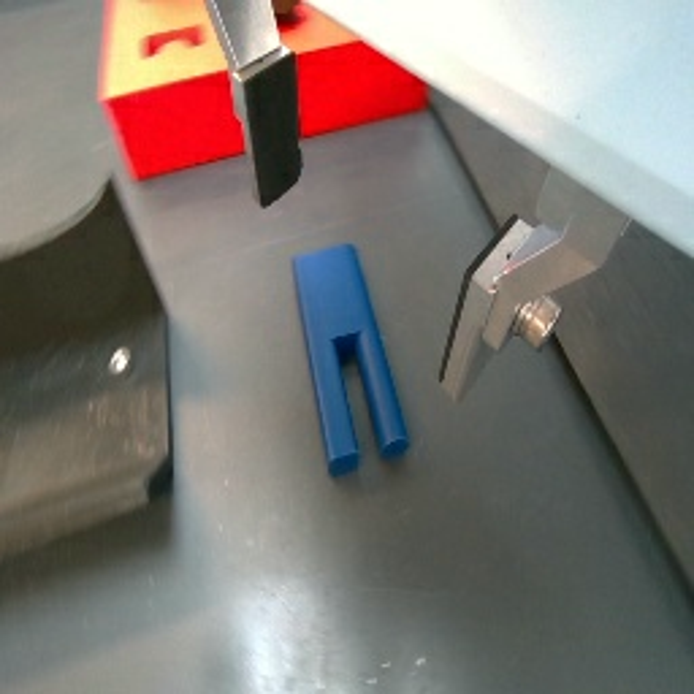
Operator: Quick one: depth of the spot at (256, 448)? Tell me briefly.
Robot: The depth of the spot at (256, 448) is 210 millimetres.
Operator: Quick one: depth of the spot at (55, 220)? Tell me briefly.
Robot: The depth of the spot at (55, 220) is 293 millimetres.
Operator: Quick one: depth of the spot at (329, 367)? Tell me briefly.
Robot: The depth of the spot at (329, 367) is 212 millimetres.
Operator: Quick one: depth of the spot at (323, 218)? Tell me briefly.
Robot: The depth of the spot at (323, 218) is 284 millimetres.
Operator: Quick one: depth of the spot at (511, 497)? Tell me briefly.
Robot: The depth of the spot at (511, 497) is 195 millimetres.
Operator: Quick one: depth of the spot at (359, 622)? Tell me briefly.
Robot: The depth of the spot at (359, 622) is 174 millimetres.
